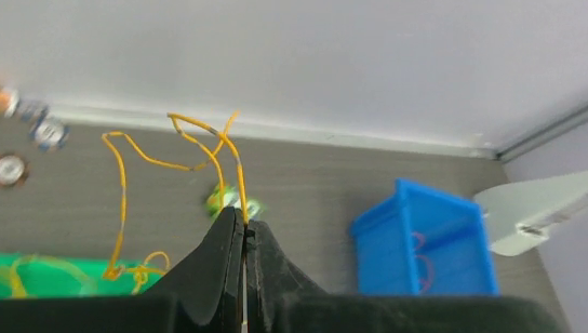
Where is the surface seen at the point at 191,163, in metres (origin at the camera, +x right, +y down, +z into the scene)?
(-0.132, -0.004, 0.595)

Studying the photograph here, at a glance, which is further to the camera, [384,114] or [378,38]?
[384,114]

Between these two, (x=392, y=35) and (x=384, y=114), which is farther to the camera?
(x=384, y=114)

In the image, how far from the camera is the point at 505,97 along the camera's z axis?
803mm

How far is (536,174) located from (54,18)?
91.5cm

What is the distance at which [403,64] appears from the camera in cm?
64.1

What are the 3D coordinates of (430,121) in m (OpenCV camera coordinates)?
(0.231, -0.076, 0.818)

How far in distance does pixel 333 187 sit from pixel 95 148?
0.34 metres

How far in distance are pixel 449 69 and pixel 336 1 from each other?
0.25 meters

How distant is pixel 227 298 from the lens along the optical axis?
8.0 cm

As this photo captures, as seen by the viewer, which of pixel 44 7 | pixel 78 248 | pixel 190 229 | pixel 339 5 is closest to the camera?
pixel 44 7

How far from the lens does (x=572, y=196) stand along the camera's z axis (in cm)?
74.6

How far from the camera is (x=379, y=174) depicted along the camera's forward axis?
778mm

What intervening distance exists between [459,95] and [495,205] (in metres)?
0.21

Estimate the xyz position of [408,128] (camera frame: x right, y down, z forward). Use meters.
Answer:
(0.194, -0.066, 0.823)

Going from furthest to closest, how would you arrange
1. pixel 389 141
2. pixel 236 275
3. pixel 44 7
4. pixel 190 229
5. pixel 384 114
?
pixel 389 141, pixel 384 114, pixel 190 229, pixel 44 7, pixel 236 275

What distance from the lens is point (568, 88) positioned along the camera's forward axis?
0.82 meters

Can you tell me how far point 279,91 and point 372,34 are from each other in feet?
0.46

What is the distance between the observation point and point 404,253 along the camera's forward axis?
575 mm

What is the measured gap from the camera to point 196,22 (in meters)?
0.48

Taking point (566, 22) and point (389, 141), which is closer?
point (566, 22)

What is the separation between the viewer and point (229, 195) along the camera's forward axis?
22.90 inches

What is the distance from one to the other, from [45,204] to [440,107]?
60.2 centimetres
